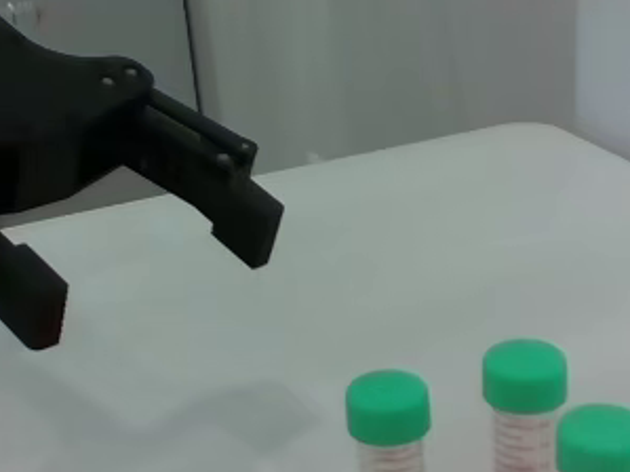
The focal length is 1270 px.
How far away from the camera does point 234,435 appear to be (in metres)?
0.540

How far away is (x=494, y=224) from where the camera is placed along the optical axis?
0.729m

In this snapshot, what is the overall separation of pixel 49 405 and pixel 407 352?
0.548 feet

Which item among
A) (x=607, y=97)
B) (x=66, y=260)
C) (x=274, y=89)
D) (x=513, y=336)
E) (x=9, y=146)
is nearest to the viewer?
(x=9, y=146)

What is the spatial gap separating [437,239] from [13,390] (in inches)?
10.07

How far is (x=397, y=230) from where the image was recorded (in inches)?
28.58

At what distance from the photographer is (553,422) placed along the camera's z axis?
335mm

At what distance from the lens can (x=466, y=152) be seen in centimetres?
83.3

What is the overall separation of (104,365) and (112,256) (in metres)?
0.126

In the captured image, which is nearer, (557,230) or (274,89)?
(557,230)

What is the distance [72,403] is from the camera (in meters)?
0.569

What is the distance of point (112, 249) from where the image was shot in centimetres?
72.1

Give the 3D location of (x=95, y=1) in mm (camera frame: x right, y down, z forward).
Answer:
(-387, -416, 2243)

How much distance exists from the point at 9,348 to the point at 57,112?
298mm

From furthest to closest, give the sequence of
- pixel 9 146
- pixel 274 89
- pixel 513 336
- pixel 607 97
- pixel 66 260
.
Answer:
pixel 274 89 → pixel 607 97 → pixel 66 260 → pixel 513 336 → pixel 9 146

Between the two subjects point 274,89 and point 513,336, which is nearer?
point 513,336

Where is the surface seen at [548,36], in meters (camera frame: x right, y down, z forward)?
(0.216, -0.185, 1.209)

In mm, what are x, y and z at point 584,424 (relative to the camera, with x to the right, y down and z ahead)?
(63, 44, 303)

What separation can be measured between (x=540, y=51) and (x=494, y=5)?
9.2 cm

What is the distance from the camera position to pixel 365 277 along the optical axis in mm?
673

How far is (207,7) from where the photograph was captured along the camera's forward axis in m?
2.192

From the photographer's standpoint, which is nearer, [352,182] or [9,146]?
[9,146]

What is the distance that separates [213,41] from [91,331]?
162.9 centimetres
